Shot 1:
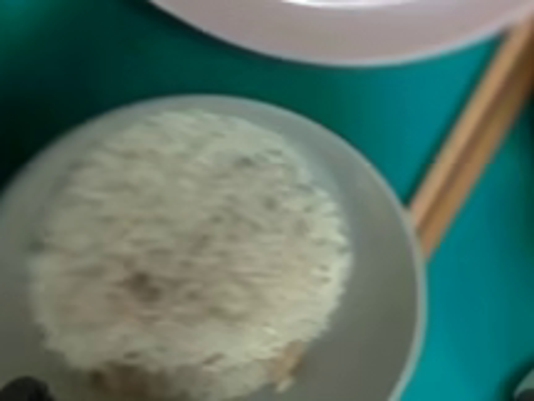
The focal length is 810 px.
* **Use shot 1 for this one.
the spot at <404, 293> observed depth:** 224 mm
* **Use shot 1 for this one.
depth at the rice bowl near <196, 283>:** 253 mm
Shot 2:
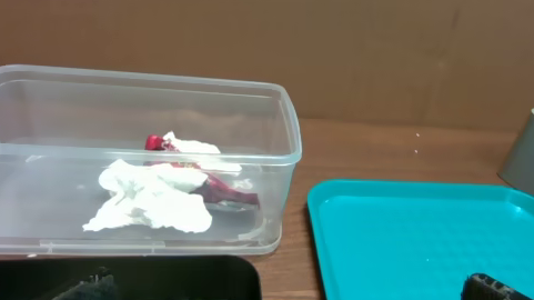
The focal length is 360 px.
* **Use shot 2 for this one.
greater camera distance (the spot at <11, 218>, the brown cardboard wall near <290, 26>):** the brown cardboard wall near <290, 26>
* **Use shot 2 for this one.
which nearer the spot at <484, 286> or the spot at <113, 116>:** the spot at <484, 286>
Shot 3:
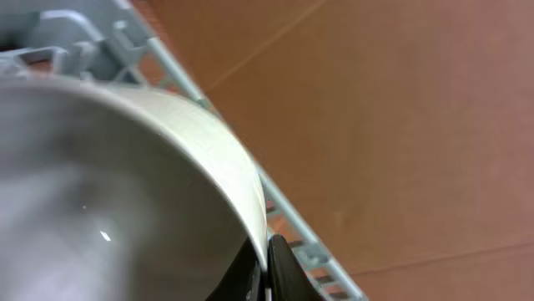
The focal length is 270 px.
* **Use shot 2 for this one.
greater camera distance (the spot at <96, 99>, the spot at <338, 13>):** the spot at <338, 13>
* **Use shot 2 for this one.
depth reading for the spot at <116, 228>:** 315 mm
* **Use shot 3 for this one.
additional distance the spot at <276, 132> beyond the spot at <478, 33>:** 125 mm
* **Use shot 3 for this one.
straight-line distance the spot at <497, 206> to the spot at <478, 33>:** 210 mm
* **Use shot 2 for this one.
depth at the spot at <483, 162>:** 527 mm
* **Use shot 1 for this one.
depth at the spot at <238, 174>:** 242 mm
